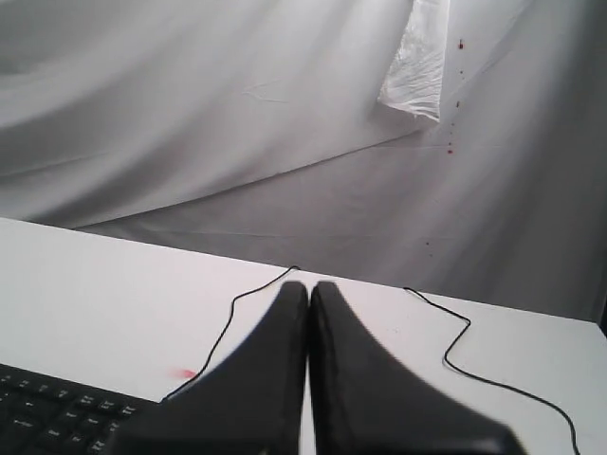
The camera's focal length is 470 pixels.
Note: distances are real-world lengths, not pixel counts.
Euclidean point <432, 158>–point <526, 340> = 649 millimetres.
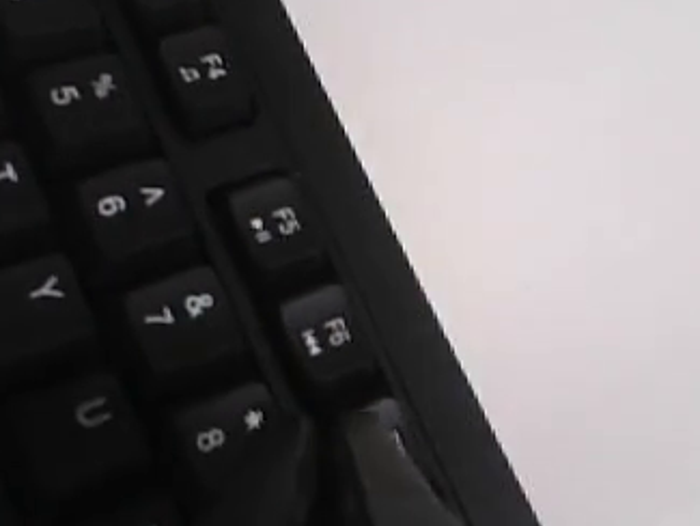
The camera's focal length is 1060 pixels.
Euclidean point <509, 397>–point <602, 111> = 67 millimetres.
